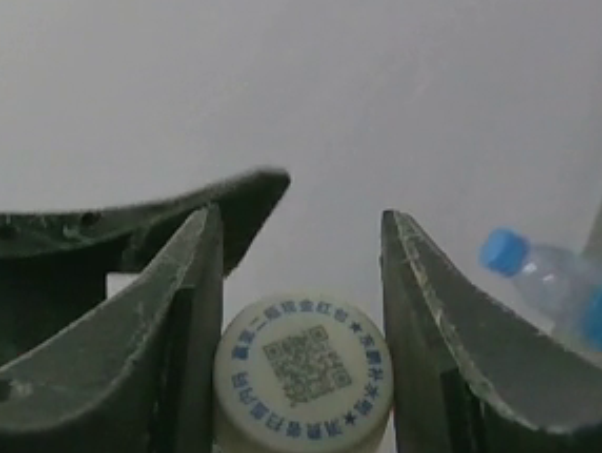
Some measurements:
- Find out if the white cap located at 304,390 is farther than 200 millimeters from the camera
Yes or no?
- No
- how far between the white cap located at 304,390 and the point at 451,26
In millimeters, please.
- 860 millimeters
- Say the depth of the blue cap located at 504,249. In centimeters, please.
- 59.6 centimeters
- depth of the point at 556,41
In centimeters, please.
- 95.8 centimeters
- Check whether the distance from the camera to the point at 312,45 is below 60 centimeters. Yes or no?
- No
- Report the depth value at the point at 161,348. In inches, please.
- 3.7 inches
